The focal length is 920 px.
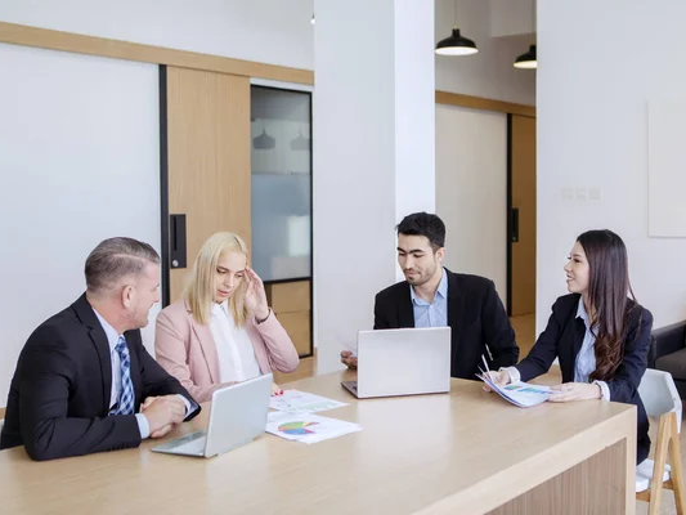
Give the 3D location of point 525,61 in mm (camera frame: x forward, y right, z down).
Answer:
(8888, 1763, -1894)

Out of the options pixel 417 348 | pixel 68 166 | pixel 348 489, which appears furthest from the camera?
pixel 68 166

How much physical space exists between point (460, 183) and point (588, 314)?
22.7 feet

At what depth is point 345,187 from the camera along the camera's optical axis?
479 centimetres

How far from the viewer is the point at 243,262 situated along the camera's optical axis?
148 inches

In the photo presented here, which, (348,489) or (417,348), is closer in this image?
(348,489)

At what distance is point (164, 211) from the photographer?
7116 mm

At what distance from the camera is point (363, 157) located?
469 cm

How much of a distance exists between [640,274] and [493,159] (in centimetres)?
418

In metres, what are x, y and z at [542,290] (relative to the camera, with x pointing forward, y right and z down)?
(7.50, 1.62, 0.27)

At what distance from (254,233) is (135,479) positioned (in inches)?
225

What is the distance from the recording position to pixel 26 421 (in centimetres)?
251

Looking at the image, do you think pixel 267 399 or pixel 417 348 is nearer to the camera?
pixel 267 399

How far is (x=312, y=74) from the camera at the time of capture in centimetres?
821

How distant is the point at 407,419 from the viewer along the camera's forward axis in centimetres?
293

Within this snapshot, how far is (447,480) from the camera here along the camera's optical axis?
2.32m

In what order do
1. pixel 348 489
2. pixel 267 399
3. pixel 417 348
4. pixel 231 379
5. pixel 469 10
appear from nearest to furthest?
pixel 348 489 < pixel 267 399 < pixel 417 348 < pixel 231 379 < pixel 469 10

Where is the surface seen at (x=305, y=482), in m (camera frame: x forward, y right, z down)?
(2.30, -0.09, 0.56)

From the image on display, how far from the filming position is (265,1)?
7.82 m

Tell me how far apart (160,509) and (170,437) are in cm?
62

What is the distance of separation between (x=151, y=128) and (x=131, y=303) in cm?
445

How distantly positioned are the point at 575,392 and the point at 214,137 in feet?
16.0

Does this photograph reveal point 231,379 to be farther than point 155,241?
No
